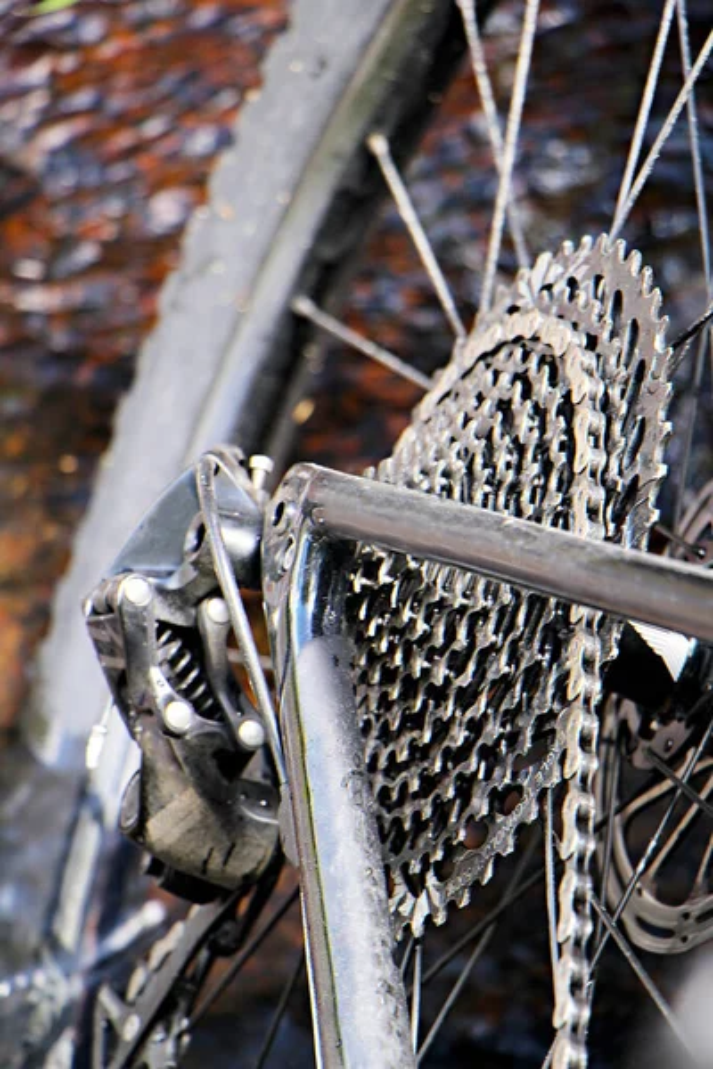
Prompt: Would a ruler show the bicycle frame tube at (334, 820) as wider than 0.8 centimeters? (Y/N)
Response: Y

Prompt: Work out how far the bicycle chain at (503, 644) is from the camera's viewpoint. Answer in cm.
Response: Approximately 56.9 centimeters

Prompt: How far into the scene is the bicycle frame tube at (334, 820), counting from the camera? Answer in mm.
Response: Approximately 563 millimeters

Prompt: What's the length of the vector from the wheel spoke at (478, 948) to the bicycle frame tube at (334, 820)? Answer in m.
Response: Approximately 0.136 meters

